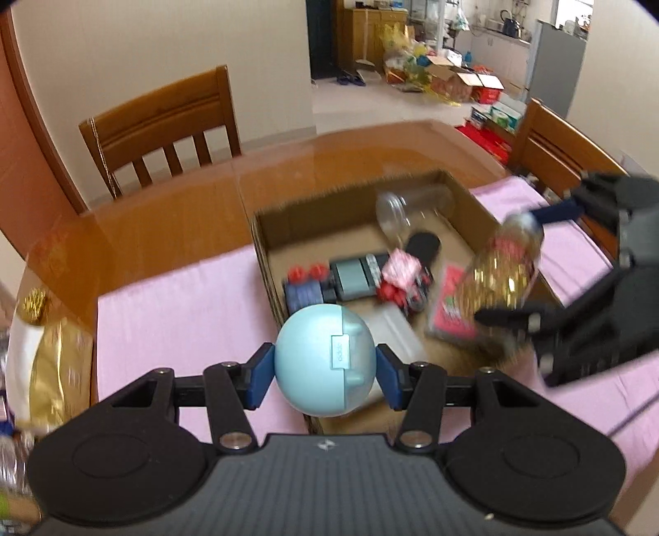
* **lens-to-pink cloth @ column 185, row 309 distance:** 13 inches.
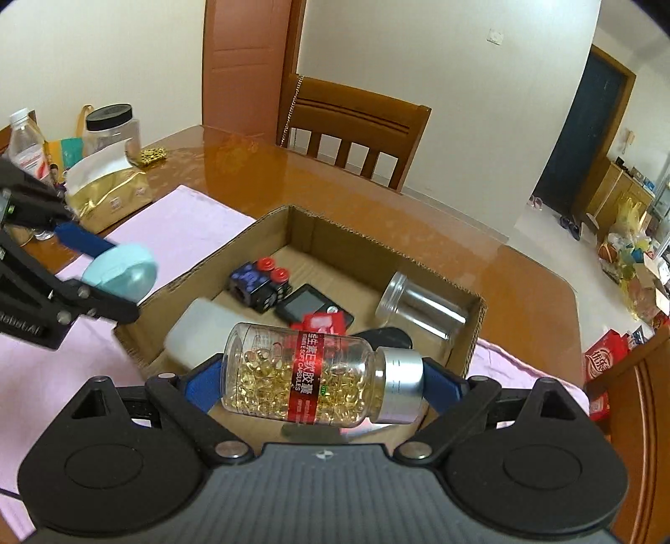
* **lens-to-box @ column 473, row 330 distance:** 11 inches.
